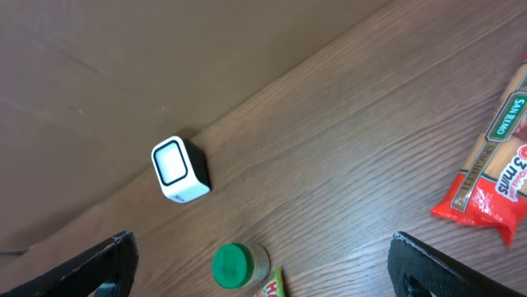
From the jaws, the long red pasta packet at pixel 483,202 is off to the right as seen in the photo.
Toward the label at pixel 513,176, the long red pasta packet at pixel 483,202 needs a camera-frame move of 3.2 cm right, 3.2 cm up and 0.4 cm back.
